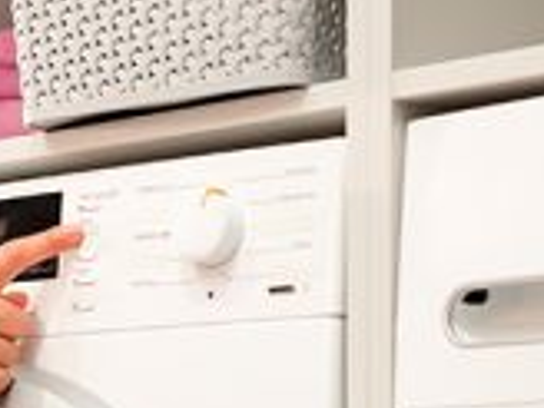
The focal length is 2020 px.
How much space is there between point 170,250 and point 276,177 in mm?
91

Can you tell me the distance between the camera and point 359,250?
1232 millimetres

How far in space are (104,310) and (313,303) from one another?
18 cm

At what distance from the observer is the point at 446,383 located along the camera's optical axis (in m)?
1.17

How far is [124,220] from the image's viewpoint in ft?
4.41

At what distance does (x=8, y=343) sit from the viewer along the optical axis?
1370 mm

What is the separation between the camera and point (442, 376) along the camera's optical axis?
1.18 metres

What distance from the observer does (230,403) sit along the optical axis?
1263 millimetres

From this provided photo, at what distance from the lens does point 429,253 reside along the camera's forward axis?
3.91ft

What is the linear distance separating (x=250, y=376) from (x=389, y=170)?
16 cm

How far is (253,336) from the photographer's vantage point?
1.26 meters

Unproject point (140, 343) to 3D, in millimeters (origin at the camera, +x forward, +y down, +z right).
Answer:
(1319, 91, -86)

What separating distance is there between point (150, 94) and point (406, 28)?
7.5 inches

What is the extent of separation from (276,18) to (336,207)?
132mm

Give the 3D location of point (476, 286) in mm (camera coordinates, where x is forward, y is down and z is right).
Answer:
(1165, 47, 115)

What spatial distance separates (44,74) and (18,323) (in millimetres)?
175

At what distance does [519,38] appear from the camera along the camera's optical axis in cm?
134

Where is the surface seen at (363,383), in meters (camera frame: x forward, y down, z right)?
(1.22, 0.11, 0.05)
